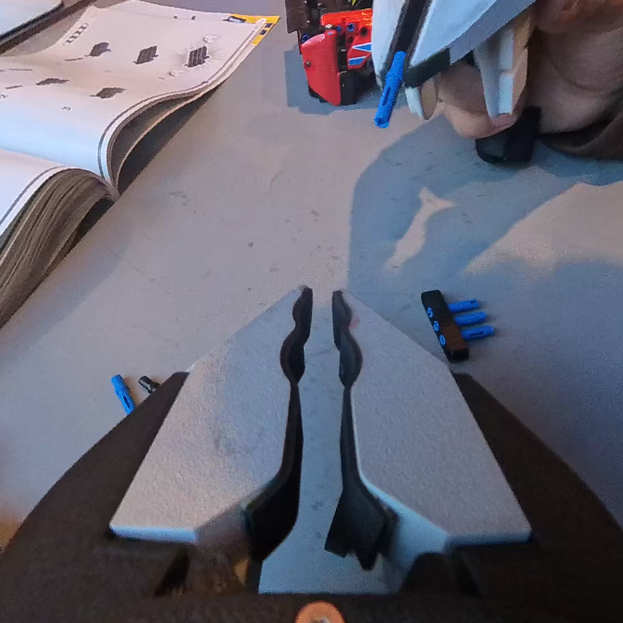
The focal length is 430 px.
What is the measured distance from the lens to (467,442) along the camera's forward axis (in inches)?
3.00

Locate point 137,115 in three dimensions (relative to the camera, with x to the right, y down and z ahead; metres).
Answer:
(-0.110, -0.124, 0.284)

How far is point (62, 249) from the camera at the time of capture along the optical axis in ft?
0.841

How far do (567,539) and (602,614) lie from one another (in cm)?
1.0

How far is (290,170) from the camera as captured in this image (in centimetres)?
28.4

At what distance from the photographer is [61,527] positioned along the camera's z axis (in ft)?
0.211

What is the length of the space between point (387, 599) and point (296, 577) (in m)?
0.114

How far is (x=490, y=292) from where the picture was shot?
0.210m

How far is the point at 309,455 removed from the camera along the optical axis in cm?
17.2

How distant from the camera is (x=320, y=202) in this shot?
0.262 metres

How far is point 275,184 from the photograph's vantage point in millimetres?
277

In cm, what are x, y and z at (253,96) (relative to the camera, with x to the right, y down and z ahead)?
(-4.3, -16.5, 34.2)

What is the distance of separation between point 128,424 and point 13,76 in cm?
35.2
